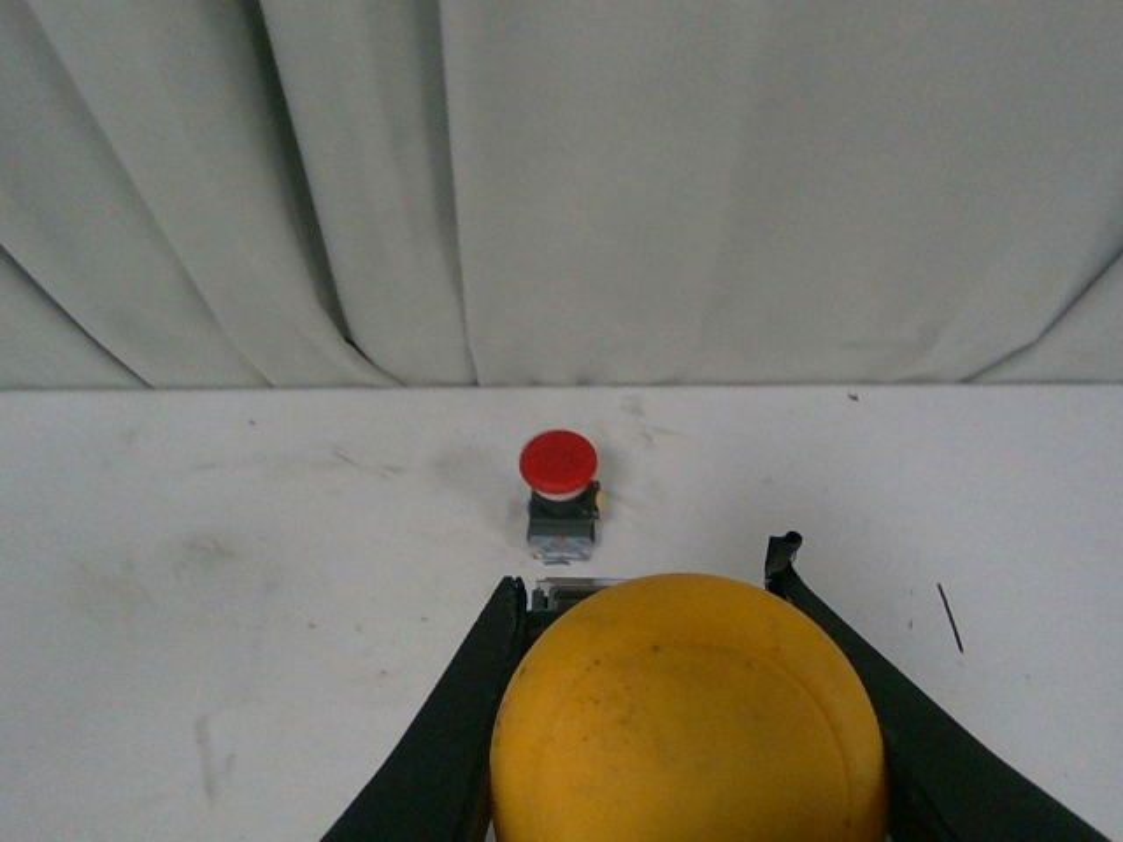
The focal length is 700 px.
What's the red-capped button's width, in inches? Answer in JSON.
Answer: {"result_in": 1.5}
